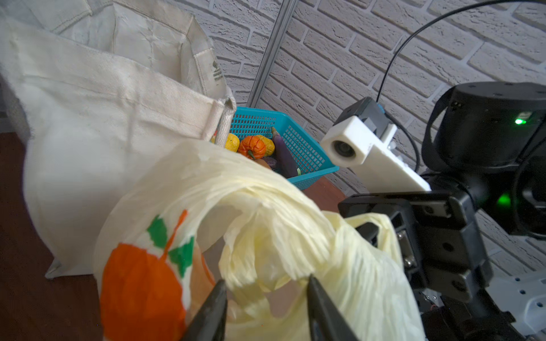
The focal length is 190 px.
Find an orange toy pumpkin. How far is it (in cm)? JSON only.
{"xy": [253, 148], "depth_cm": 51.0}
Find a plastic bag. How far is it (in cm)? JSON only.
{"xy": [366, 288], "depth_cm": 9.8}
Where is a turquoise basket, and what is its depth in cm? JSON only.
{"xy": [253, 121], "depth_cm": 56.8}
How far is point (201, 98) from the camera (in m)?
0.148
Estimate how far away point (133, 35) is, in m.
0.318
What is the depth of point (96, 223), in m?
0.195
